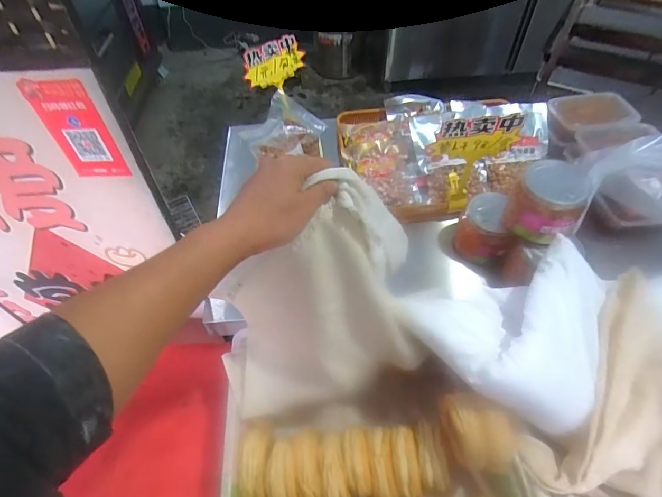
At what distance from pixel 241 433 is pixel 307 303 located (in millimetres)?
267

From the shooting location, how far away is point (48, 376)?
0.222 m

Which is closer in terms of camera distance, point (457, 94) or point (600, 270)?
point (600, 270)

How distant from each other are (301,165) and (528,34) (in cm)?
144.1

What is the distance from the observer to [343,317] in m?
0.541

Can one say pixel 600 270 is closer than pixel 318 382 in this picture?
No

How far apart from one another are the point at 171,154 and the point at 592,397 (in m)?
2.189

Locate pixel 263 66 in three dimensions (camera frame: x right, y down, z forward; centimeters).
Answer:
(-16.1, -42.8, 95.1)

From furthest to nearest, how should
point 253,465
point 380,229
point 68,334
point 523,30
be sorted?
point 523,30 > point 253,465 > point 380,229 > point 68,334

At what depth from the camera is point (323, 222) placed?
44.8cm

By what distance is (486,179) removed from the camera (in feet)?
3.010

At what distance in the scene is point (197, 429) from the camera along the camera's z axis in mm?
737

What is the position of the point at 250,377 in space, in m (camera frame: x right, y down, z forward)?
(-0.129, 0.203, 0.638)

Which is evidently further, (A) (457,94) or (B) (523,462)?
(A) (457,94)

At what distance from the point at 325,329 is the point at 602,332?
0.400 m

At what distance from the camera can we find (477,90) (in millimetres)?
1622

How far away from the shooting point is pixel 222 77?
2.587 meters

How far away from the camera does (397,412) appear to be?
706 mm

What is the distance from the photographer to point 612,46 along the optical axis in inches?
52.23

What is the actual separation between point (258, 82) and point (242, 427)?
757 mm

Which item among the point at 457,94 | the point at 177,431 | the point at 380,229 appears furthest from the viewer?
the point at 457,94

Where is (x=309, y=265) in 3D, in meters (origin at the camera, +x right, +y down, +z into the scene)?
(-0.026, 0.020, 0.479)

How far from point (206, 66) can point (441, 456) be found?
8.518 ft
